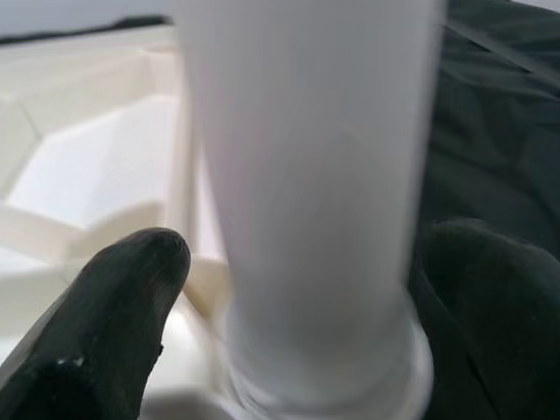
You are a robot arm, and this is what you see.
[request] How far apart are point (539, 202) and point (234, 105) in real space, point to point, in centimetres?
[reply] Roughly 19.3 cm
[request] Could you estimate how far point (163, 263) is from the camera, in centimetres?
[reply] Roughly 8.6 cm
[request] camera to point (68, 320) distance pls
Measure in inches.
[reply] Roughly 2.4 in
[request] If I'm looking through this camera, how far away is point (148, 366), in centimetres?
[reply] Roughly 7.6 cm
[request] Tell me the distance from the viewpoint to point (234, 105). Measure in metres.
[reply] Roughly 0.066 m
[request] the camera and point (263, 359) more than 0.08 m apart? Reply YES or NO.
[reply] YES
